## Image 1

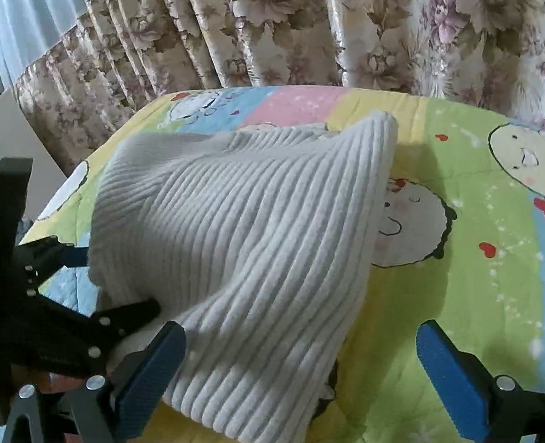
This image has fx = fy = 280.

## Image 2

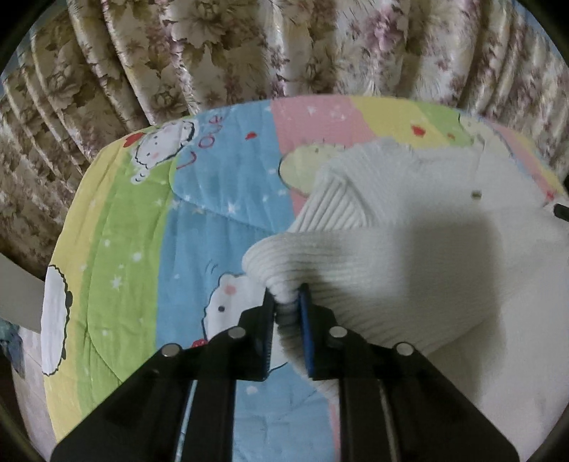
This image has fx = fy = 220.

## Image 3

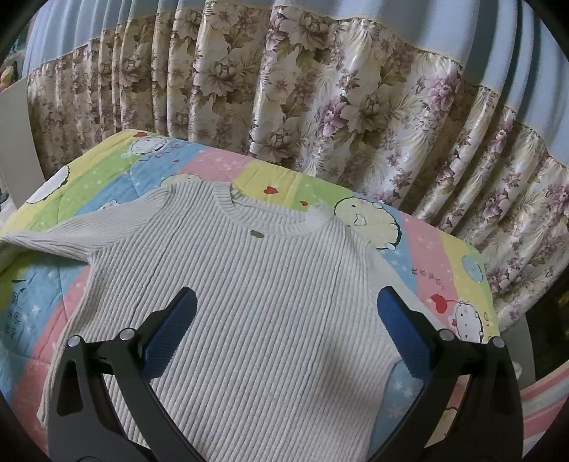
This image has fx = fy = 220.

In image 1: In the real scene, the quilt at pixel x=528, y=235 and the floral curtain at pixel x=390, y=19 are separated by 517 millimetres, point to point.
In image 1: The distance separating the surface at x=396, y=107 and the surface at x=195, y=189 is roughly 269 millimetres.
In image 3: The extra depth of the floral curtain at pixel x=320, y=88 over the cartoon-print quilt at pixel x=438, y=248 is 155 millimetres.
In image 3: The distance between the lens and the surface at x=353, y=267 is 289 millimetres.
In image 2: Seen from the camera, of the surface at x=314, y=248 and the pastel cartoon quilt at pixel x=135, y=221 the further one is the pastel cartoon quilt at pixel x=135, y=221.
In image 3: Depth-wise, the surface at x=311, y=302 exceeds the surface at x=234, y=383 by 85 millimetres.
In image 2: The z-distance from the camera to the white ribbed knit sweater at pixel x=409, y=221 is 149 millimetres.
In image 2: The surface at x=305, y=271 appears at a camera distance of 125 millimetres.
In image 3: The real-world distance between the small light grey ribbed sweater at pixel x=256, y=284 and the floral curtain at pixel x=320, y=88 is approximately 567 millimetres.
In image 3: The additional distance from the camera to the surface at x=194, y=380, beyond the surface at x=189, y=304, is 52 millimetres.
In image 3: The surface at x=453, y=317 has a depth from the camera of 264 millimetres.
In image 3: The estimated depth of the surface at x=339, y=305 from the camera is 248 millimetres.
